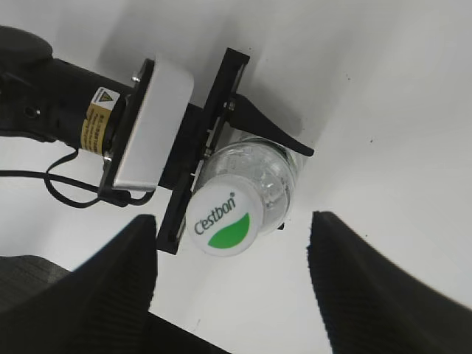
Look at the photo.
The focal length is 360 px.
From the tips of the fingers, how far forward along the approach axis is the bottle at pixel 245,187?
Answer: Roughly 30 millimeters.
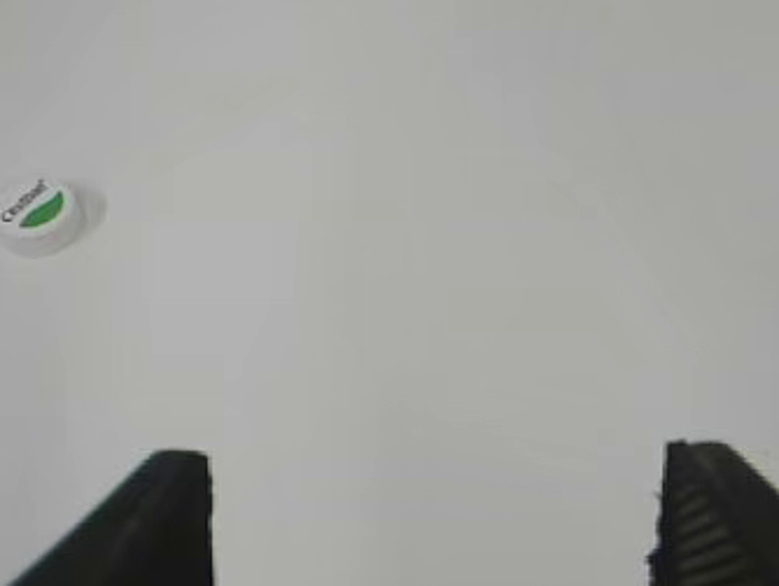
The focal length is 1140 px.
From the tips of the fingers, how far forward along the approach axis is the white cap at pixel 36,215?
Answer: Roughly 313 millimeters.
